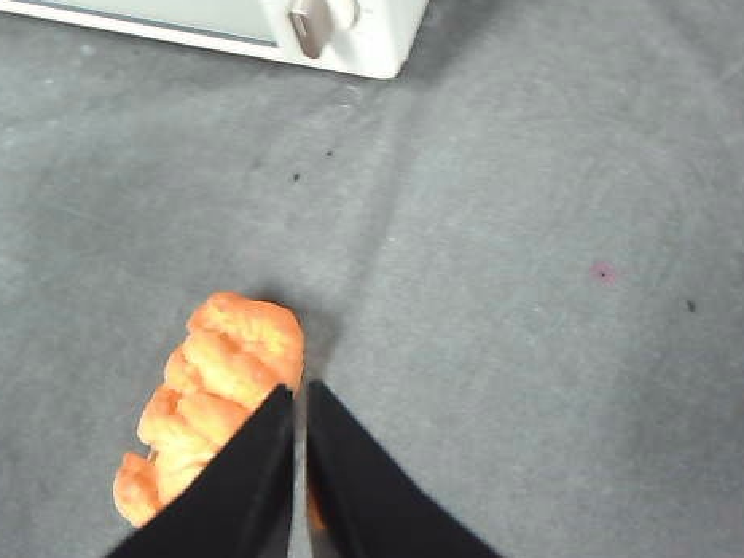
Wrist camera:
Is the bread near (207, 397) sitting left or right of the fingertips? left
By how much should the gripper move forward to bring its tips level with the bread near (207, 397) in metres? 0.152
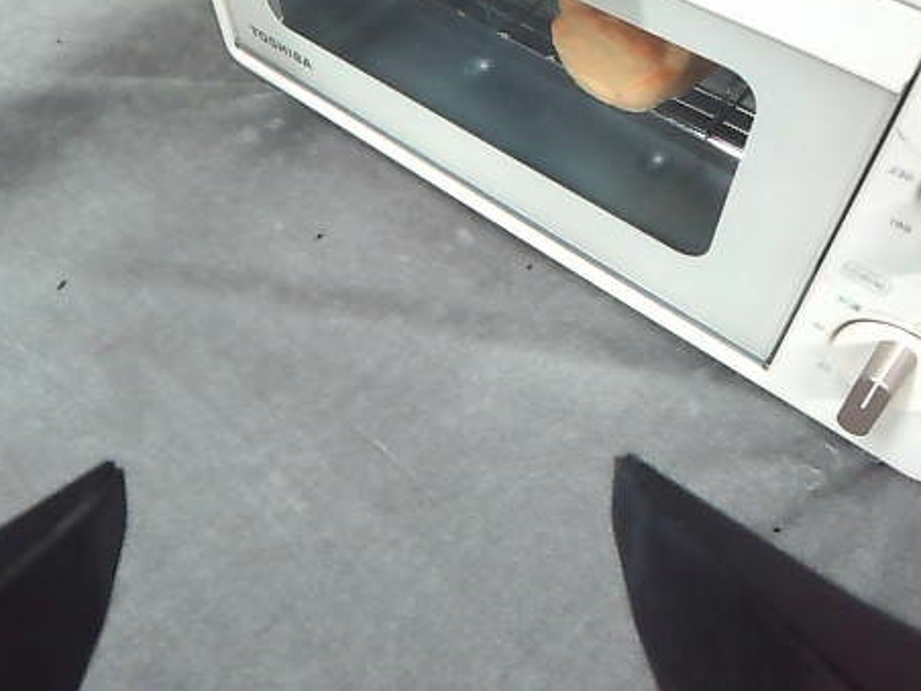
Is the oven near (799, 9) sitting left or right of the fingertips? right
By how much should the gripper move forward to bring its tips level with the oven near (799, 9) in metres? 0.133
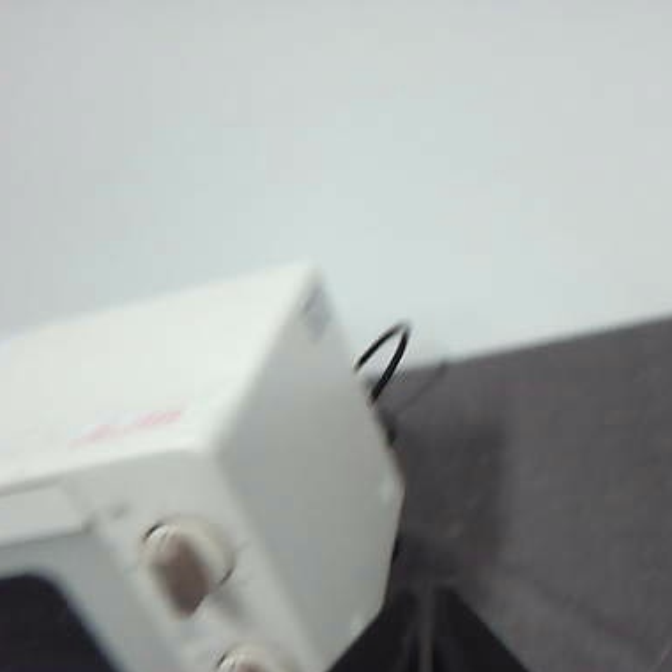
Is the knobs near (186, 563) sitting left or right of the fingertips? left
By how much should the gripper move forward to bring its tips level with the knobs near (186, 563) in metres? 0.171
